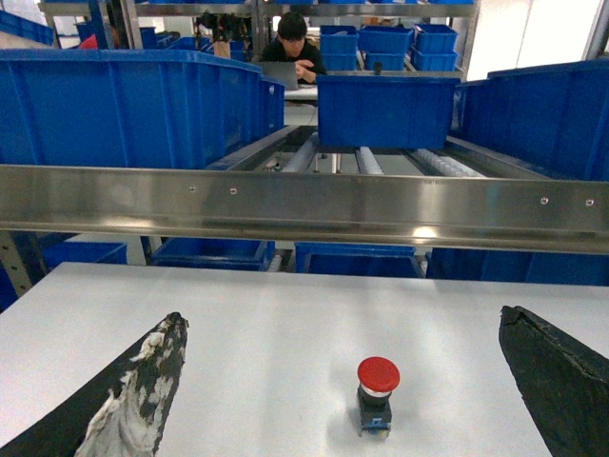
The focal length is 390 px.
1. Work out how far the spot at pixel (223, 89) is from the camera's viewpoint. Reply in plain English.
The distance between the lens and the spot at pixel (223, 89) is 61.6 centimeters.
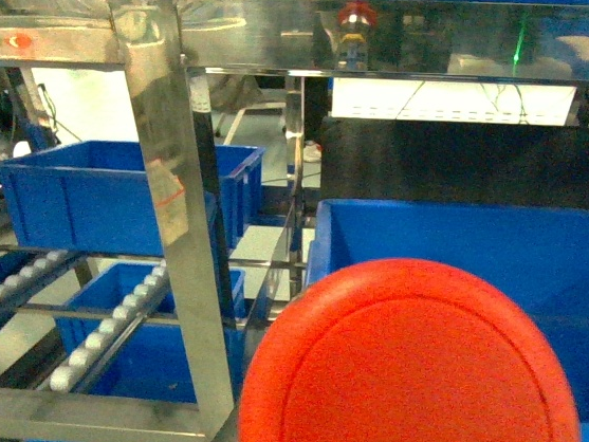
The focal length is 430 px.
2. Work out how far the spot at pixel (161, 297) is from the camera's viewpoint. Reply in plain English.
The distance between the lens and the spot at pixel (161, 297) is 76.2 centimeters.
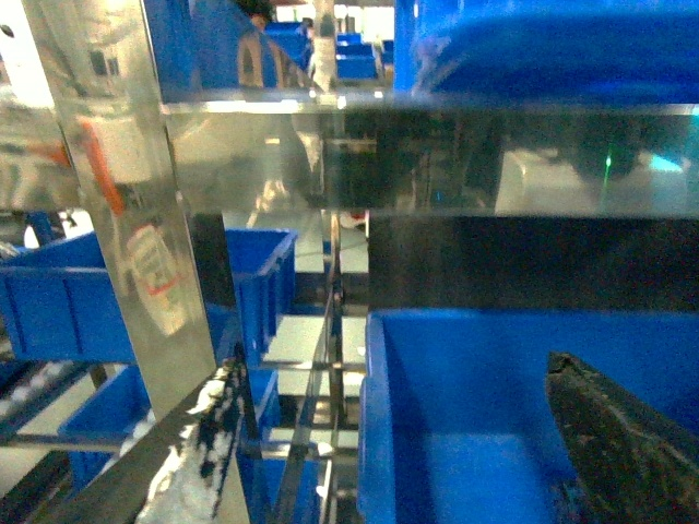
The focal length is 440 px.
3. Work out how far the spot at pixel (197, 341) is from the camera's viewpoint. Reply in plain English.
The distance between the lens and the spot at pixel (197, 341) is 19.0 centimeters.
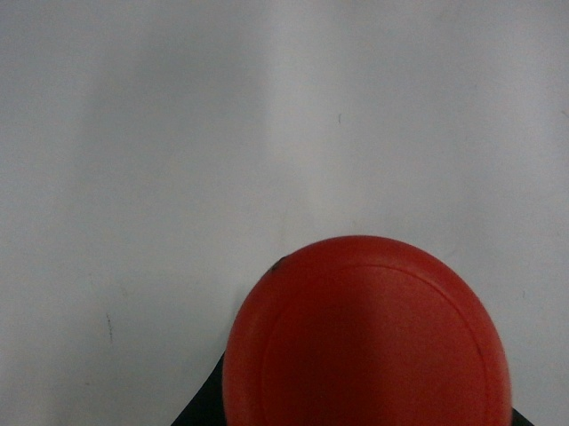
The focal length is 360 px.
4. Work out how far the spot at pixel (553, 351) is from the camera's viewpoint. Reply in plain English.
The distance between the lens and the spot at pixel (553, 351) is 11.6 centimeters.
